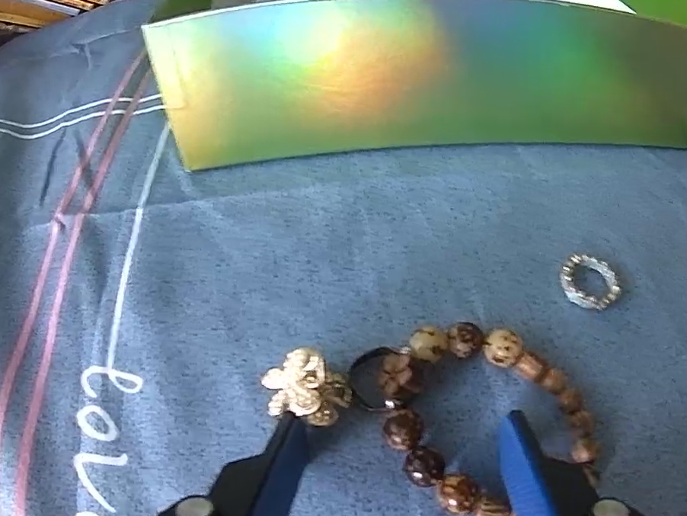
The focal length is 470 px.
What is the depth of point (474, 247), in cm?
16.8
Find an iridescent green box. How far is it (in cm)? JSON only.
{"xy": [338, 33], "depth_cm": 14.4}
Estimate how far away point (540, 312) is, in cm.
15.4
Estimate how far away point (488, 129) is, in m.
0.193
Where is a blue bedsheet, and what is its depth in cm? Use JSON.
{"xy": [33, 331], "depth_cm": 13.8}
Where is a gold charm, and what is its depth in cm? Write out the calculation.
Location: (308, 387)
Edges: (276, 367), (335, 420)
Span in pixels = sqrt((335 - 276)^2 + (420 - 367)^2) = 79 px
Real span ≈ 2.2 cm
Depth = focal length * real span / span in pixels = 470 * 2.2 / 79 = 13.1 cm
